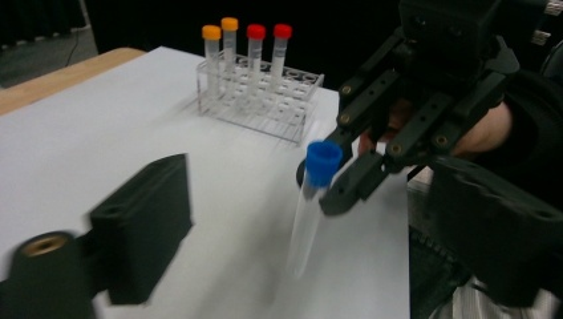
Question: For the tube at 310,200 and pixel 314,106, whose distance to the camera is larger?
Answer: pixel 314,106

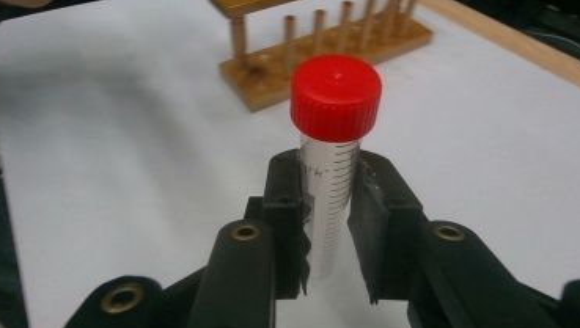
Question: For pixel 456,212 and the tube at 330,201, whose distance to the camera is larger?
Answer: pixel 456,212

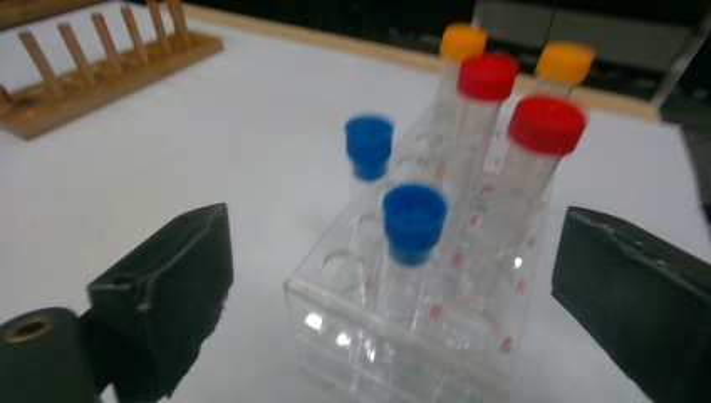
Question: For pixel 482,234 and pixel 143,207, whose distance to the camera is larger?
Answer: pixel 143,207

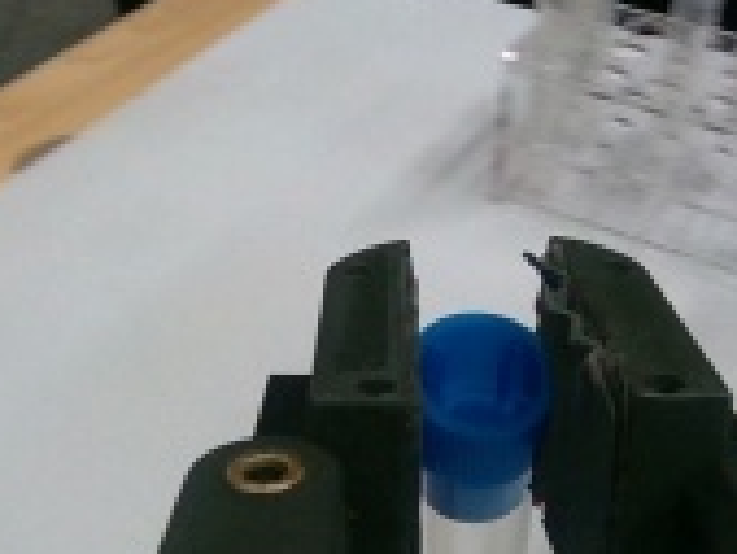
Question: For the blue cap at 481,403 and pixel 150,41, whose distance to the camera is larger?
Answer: pixel 150,41

